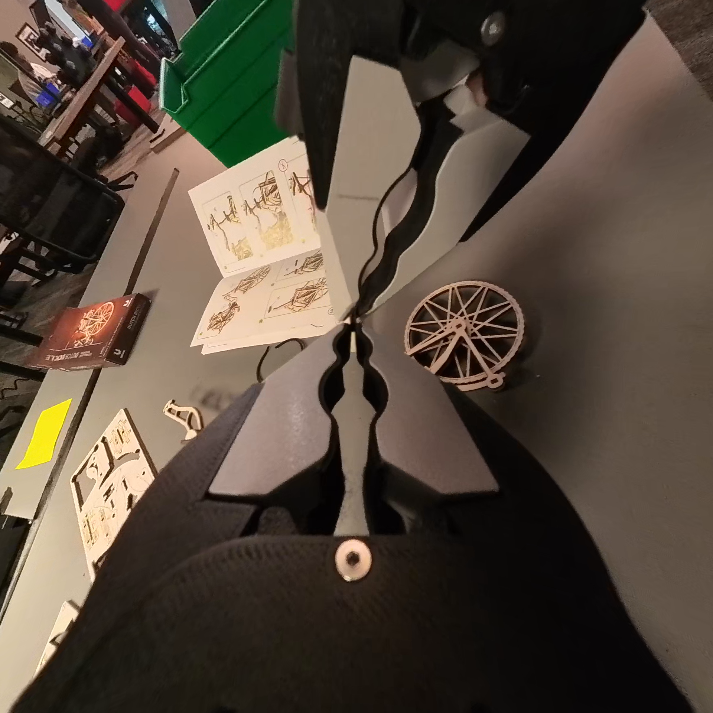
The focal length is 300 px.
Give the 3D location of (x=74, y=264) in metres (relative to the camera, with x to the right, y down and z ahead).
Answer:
(-1.583, -0.516, 1.679)

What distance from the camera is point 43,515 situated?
320mm

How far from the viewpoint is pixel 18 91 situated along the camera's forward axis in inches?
149.00

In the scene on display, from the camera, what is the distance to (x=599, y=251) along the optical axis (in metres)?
0.160

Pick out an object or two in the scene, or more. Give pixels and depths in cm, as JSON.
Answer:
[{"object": "yellow note", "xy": [46, 432], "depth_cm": 38.8}, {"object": "open instruction booklet", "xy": [262, 251], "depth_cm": 29.1}, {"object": "grey table", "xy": [579, 386], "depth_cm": 14.2}, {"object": "punched wooden part sheet", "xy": [108, 474], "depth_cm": 28.9}, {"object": "wooden spoked wheel assembly", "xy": [462, 335], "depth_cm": 16.8}, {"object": "dark kit box", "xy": [92, 332], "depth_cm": 39.0}]

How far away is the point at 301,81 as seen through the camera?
7.7 cm

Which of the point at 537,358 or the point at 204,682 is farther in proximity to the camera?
the point at 537,358

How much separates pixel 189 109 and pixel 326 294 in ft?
0.913

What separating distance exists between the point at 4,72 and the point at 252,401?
7438 millimetres

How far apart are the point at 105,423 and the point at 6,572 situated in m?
0.212

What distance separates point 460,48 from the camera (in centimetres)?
8.7

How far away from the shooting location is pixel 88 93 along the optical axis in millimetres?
2050

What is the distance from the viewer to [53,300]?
2.965 meters

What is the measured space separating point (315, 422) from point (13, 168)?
226.9 centimetres

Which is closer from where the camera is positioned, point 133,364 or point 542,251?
point 542,251

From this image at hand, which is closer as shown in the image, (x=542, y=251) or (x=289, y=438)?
(x=289, y=438)

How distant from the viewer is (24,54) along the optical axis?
358.8cm

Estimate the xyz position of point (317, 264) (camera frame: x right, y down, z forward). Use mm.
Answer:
(-33, -77, 250)
